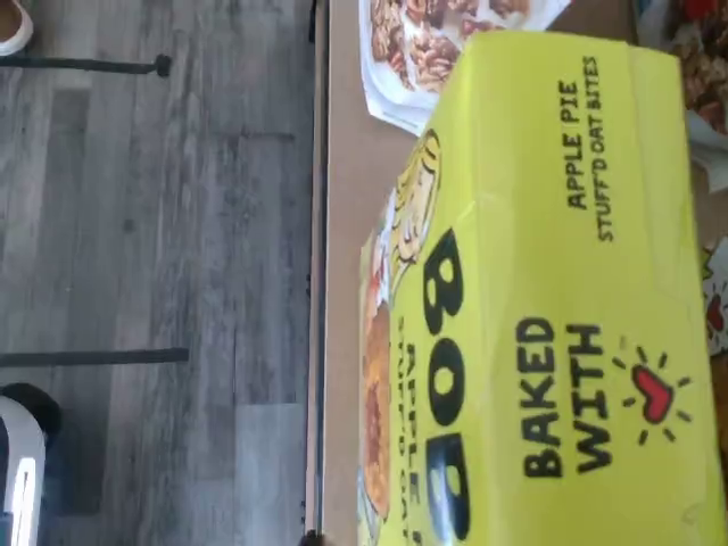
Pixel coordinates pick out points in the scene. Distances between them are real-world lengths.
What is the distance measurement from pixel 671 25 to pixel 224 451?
2.679 ft

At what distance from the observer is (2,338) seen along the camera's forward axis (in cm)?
96.9

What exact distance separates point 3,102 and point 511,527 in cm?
116.8

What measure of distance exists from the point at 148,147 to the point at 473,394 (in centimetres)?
103.7

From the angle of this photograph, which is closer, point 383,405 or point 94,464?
point 383,405

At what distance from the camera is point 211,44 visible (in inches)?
44.49

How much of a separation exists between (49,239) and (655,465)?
40.95 inches

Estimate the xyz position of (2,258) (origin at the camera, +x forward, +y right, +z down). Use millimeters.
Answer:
(1000, -537, -39)

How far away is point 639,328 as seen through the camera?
12.9cm

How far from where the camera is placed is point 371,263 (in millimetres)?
250

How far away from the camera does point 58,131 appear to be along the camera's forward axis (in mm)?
1063

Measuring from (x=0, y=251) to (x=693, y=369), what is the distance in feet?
3.48

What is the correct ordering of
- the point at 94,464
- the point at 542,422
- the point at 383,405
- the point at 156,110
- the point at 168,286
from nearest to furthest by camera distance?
the point at 542,422 → the point at 383,405 → the point at 94,464 → the point at 168,286 → the point at 156,110

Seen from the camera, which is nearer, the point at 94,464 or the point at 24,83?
the point at 94,464

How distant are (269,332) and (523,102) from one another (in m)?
0.90

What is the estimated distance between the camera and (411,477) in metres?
0.17

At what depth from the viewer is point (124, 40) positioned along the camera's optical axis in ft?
3.67

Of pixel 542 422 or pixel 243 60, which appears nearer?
pixel 542 422

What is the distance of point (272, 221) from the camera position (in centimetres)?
105.8

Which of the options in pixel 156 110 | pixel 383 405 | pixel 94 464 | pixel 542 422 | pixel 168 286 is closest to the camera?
pixel 542 422

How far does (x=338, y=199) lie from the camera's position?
29.5cm

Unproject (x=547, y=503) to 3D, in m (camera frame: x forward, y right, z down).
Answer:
(0.120, 0.030, 0.038)

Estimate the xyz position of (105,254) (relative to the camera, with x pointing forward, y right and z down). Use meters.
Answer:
(1.017, -0.396, -0.046)
